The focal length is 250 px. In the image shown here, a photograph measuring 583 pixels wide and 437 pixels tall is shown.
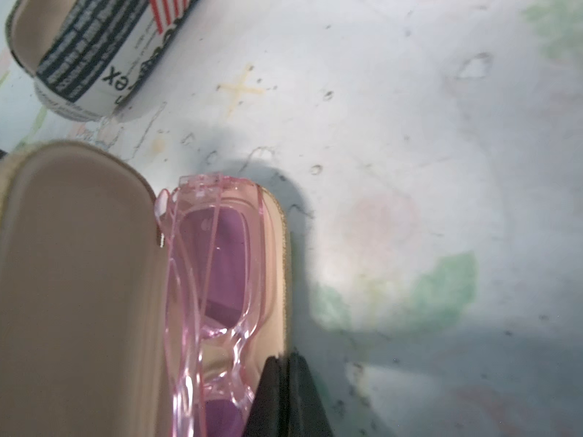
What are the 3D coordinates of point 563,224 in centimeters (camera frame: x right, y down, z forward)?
(9.1, 0.2, 8.6)

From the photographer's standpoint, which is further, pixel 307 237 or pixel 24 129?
pixel 24 129

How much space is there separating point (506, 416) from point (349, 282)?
0.062 metres

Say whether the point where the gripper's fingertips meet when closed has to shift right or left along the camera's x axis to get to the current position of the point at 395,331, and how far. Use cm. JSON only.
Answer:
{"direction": "right", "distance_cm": 4.3}

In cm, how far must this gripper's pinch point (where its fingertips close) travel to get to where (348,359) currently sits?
2.6

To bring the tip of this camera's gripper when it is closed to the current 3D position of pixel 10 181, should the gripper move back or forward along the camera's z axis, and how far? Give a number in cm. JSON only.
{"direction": "back", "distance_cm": 3.0}

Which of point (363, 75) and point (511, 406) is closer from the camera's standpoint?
point (511, 406)

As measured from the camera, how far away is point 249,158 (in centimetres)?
13.1

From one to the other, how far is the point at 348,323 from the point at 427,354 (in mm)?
29

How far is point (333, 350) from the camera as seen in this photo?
10.1 cm

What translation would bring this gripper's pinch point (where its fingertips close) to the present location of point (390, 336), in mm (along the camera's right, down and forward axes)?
(41, -10, 1)

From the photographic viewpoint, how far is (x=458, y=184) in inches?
3.87

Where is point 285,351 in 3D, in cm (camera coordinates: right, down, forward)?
(-0.2, 4.6, 8.9)

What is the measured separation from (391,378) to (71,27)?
0.201 m

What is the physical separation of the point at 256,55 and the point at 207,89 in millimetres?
36

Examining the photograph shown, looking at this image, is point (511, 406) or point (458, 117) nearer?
point (511, 406)

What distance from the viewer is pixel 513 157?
9.5 centimetres

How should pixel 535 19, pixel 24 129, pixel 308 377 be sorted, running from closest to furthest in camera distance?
pixel 308 377 → pixel 535 19 → pixel 24 129

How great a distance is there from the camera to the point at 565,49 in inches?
3.78

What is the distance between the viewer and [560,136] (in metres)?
0.091

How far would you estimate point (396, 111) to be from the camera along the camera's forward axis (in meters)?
0.111

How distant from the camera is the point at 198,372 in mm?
91

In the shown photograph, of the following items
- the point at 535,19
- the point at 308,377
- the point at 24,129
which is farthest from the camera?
the point at 24,129

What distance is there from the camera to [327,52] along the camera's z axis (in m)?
0.128

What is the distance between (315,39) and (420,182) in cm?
8.9

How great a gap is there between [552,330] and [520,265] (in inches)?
0.79

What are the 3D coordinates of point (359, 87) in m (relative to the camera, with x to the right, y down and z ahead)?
(0.032, -0.058, 0.119)
